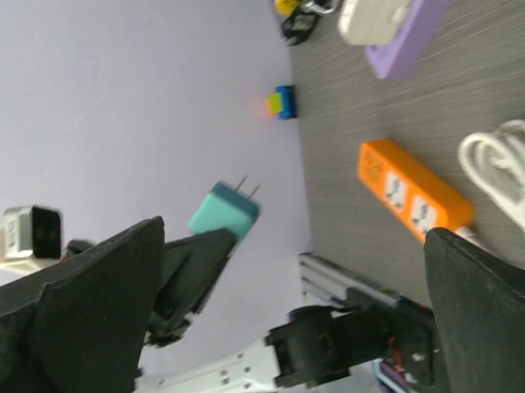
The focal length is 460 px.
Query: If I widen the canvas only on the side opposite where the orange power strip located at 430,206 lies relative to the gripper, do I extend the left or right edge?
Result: left
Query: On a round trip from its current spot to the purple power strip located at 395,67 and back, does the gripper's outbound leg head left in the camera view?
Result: no
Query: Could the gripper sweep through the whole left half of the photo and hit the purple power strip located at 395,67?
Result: no
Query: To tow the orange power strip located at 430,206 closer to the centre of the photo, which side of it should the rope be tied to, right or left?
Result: left
